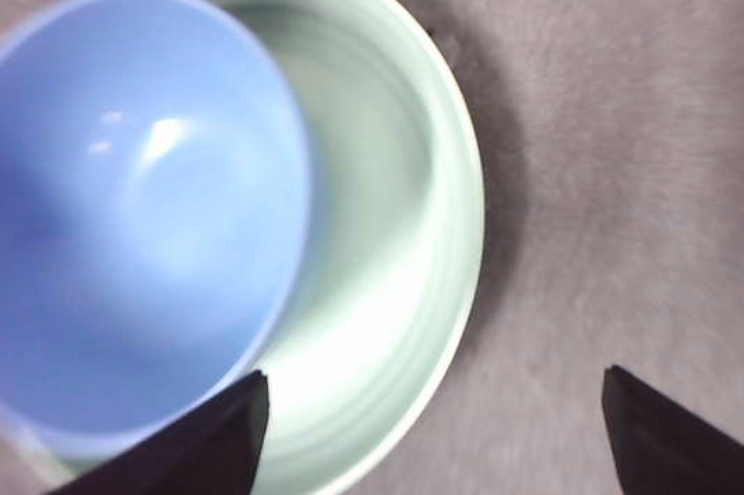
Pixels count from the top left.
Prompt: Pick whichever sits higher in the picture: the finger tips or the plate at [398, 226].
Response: the plate at [398, 226]

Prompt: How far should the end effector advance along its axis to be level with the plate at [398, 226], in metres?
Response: approx. 0.103 metres

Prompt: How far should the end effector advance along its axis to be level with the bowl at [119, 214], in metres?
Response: approx. 0.130 metres

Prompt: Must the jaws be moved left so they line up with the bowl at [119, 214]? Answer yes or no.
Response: yes

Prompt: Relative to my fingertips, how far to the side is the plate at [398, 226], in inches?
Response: 0.5 inches left

